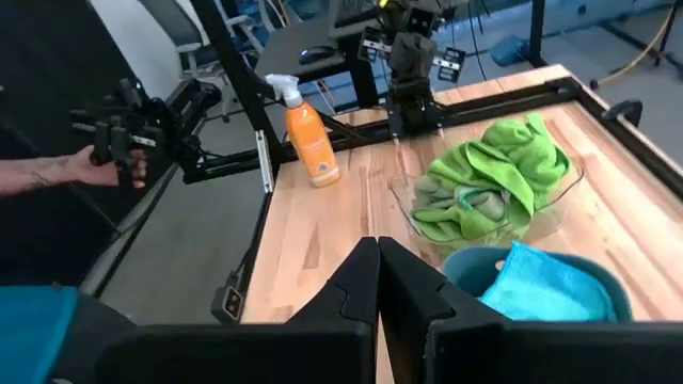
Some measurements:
> If the hand sits mid-frame, which side of it, right or left, has more room to spare because of the blue towel at 541,291?
Left
> If x were measured rightward from the left edge, which of the blue towel at 541,291 and the image centre would have the higher x, the centre or the object?
The object
